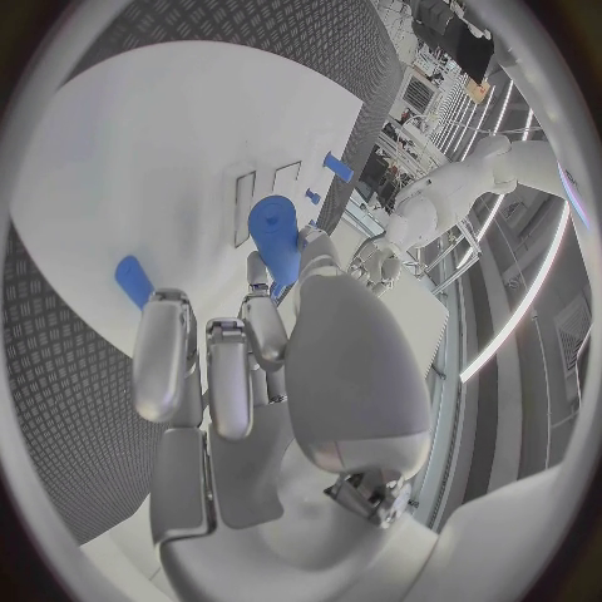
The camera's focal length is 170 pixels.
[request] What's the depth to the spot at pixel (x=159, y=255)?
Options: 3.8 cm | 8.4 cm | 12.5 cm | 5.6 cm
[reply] 8.4 cm
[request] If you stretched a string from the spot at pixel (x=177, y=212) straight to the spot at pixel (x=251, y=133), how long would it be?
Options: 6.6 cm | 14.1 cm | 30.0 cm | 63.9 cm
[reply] 6.6 cm
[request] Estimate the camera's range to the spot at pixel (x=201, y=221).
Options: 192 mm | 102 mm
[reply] 102 mm
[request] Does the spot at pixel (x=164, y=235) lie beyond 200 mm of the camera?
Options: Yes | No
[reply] No
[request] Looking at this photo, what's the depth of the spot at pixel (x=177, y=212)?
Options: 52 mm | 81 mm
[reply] 81 mm
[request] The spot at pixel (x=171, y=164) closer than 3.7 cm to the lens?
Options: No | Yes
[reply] No
